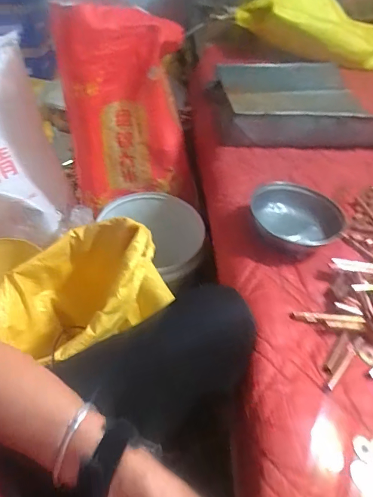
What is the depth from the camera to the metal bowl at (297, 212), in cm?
57.9
